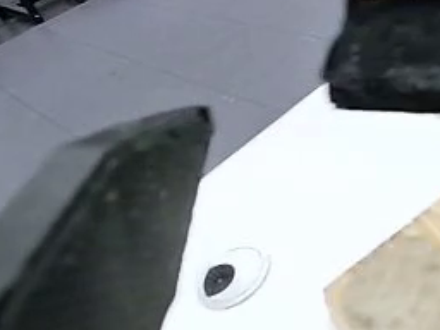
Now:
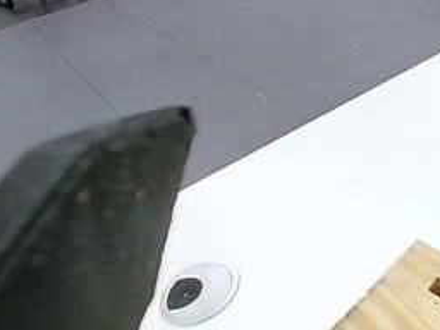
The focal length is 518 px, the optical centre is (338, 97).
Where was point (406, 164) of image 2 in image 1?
[400, 126]
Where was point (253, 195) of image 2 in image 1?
[260, 183]
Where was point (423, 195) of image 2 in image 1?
[423, 151]
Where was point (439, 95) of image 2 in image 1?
hidden
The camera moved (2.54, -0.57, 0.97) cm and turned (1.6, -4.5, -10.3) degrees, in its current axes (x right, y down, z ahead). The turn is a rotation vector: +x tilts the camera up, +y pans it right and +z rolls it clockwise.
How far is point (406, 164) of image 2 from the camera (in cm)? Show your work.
In image 1: (400, 126)
Lens distortion: small
Corrected for the turn = (400, 126) rotated by (-1.6, 4.5, 10.3) degrees = (434, 155)
Disparity in x = 434 - 406 = 28 px
Pixels from centre = 434 - 338 = 96 px
Depth = (focal length * move right - pixels from centre * move ahead) / disparity = (518 * 2.54 - 96 * 0.97) / 28 = (1315.72 - 93.12) / 28 = 1222.6 / 28 = 43.7 cm
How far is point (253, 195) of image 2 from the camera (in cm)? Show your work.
In image 1: (260, 183)
Lens distortion: small
Corrected for the turn = (260, 183) rotated by (-1.6, 4.5, 10.3) degrees = (285, 185)
Disparity in x = 285 - 253 = 32 px
Pixels from centre = 285 - 338 = -53 px
Depth = (focal length * move right - pixels from centre * move ahead) / disparity = (518 * 2.54 - (-53) * 0.97) / 32 = (1315.72 - (-51.41)) / 32 = 1367.13 / 32 = 42.7 cm
